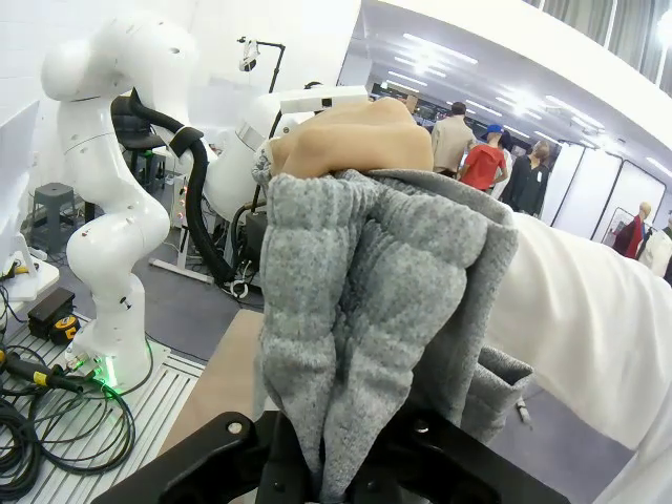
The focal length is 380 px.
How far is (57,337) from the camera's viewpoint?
2.414 feet

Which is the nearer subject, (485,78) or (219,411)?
(219,411)

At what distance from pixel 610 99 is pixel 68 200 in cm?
519.4

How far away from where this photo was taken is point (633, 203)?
12.846 ft

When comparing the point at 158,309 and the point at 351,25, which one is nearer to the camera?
the point at 158,309

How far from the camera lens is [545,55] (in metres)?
3.132

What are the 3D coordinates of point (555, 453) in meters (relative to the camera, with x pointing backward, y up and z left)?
(-1.837, -1.154, -1.338)

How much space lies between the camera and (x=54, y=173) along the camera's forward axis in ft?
8.021

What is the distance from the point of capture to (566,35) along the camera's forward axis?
2948mm

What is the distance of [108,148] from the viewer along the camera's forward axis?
0.570 metres

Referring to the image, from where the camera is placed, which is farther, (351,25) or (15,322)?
(351,25)

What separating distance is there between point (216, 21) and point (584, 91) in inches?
161.98

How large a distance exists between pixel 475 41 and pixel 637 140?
2650 mm

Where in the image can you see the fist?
(352, 138)

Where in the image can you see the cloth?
[368,316]

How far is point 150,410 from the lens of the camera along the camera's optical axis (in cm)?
70.7

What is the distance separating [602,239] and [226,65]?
200.96 inches

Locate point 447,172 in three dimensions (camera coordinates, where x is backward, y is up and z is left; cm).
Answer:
(-393.1, 98.5, -121.2)

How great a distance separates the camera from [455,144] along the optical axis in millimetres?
3801
